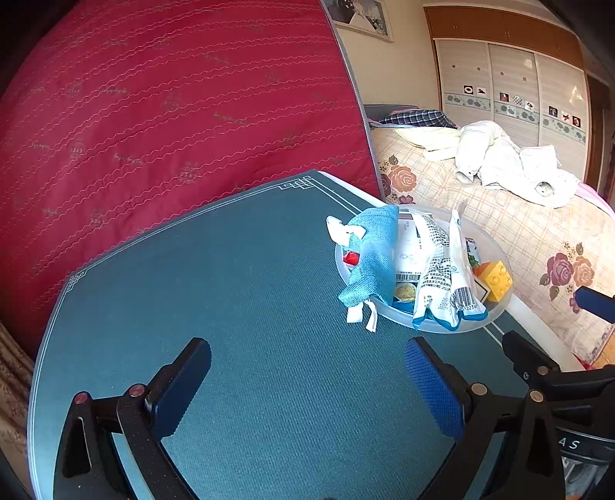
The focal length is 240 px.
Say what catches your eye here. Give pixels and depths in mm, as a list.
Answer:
- teal table mat [238,276]: 317 mm

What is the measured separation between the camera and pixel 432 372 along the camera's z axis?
0.258 feet

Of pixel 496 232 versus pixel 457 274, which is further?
pixel 496 232

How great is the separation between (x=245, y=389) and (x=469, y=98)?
3783mm

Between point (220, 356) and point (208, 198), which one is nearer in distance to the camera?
point (220, 356)

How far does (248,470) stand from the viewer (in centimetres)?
13.7

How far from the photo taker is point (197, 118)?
512 millimetres

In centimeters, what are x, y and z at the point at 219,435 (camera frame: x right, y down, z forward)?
(-7.8, 14.4, 16.1)

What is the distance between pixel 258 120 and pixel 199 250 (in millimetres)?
456

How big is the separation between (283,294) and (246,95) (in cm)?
62.2

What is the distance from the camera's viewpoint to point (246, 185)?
634 millimetres

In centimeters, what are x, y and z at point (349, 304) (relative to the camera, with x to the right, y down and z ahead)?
(3.4, 2.9, 19.9)

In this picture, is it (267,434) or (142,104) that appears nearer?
(267,434)

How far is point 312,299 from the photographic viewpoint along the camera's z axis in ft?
0.881

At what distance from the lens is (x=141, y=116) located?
427mm

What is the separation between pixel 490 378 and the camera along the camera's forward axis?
0.520 ft

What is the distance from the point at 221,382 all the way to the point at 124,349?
168 mm

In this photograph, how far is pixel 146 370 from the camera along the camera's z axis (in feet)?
0.696
